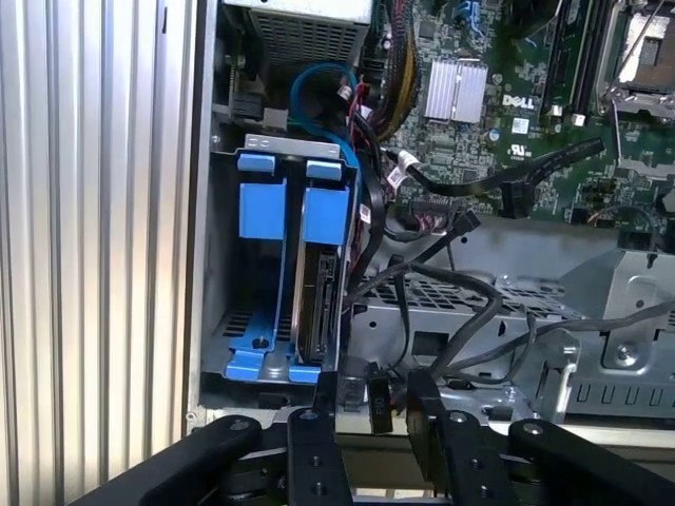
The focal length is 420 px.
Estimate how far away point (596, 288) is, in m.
0.295
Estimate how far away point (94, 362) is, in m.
0.365
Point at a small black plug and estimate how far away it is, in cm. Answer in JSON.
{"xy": [381, 407], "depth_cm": 16.5}
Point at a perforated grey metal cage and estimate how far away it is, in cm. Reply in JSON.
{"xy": [460, 302], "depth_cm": 30.5}
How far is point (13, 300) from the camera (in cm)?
34.7
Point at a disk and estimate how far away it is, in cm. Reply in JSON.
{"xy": [320, 285], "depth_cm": 21.3}
